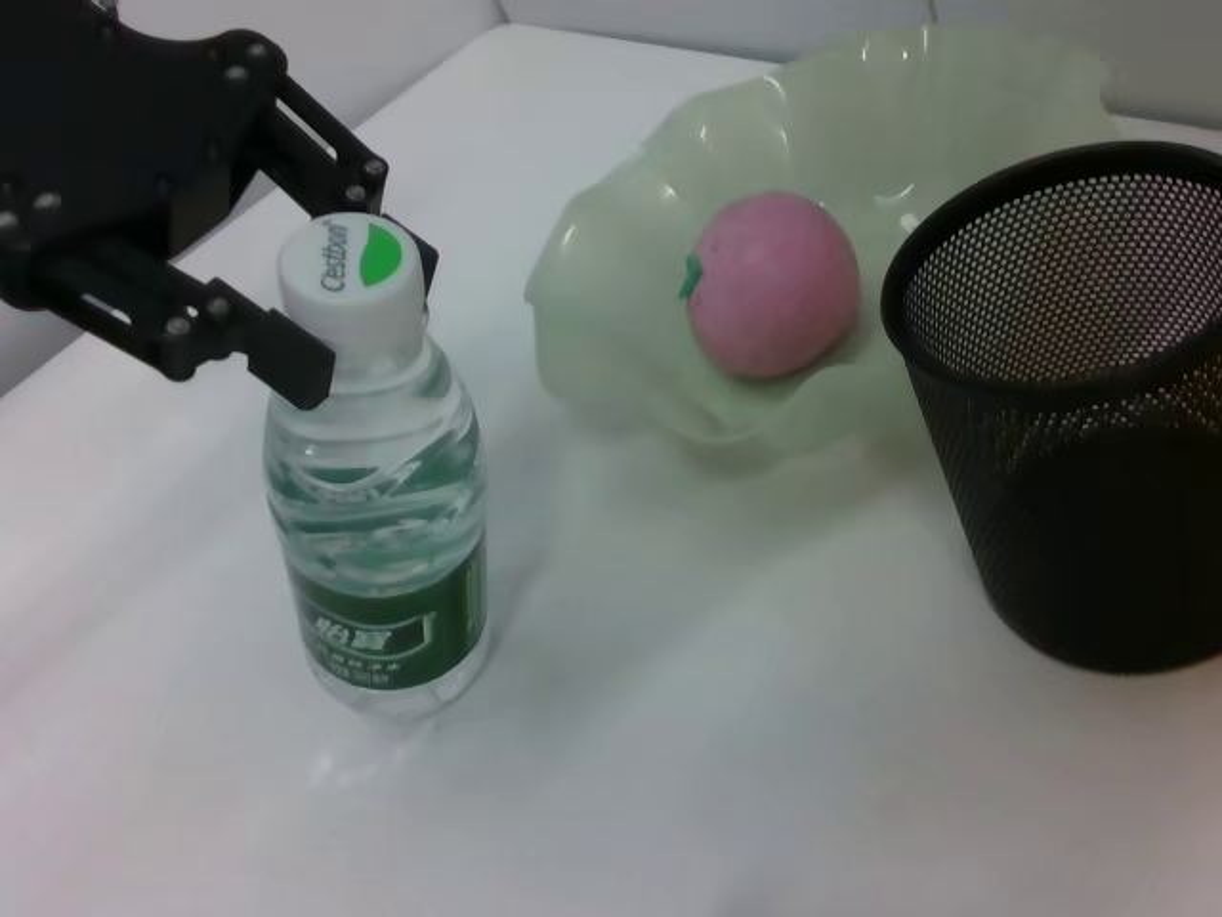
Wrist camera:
What's the minimum gripper opening that fits around the bottle? No need to be exact.
Answer:
6 cm
For the fruit plate and the bottle, whose distance to the camera is larger?
Answer:
the fruit plate
